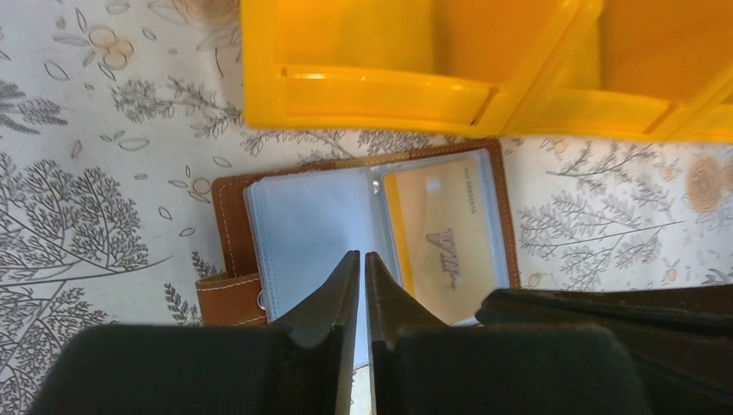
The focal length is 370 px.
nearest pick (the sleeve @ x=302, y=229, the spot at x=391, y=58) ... The sleeve @ x=302, y=229.
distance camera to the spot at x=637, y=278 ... 26 centimeters.
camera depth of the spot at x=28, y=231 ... 15 centimeters.
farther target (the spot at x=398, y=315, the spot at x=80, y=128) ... The spot at x=80, y=128.
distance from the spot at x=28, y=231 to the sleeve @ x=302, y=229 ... 11 centimeters.
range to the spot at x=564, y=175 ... 24 centimeters.
